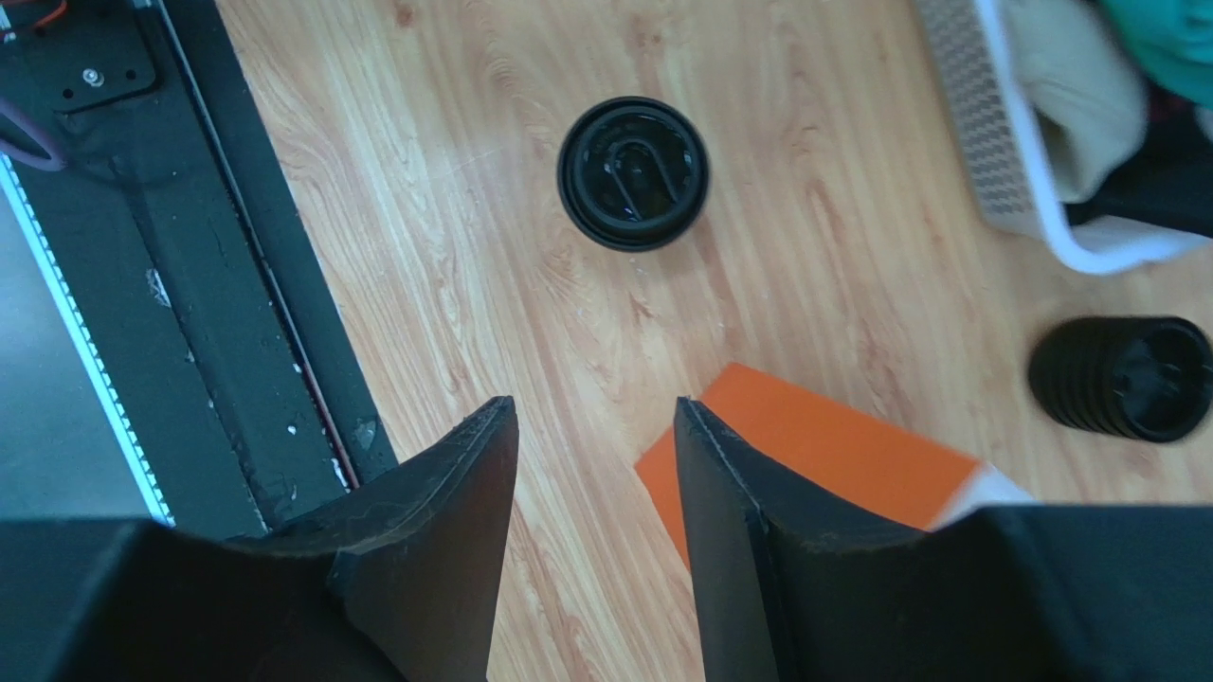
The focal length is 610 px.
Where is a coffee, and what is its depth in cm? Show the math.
Location: (634, 170)
Edge pixels: (633, 97), (633, 251)
Span in pixels = 251 - 97 = 154 px
True span: about 8.6 cm
Distance from the camera = focal length * true span / span in pixels = 610 * 8.6 / 154 = 34.1 cm
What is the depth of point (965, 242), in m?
0.477
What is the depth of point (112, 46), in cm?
39.4
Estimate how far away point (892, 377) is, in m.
0.479
